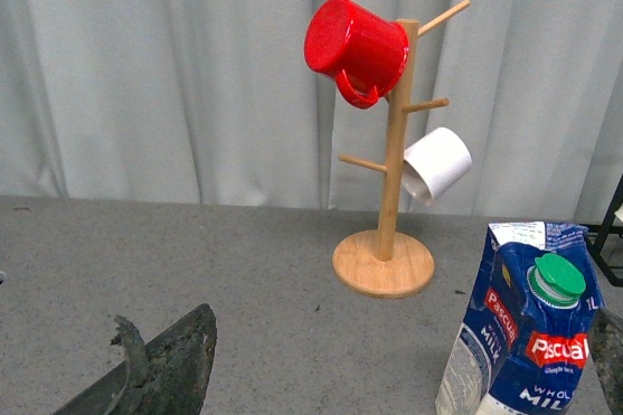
* **the red mug located at (355, 46) width, estimated:** 9 cm
* **farther one between the milk and the smooth white mug located at (439, 163):** the smooth white mug
* **the wooden mug tree depth from viewpoint:** 51 cm
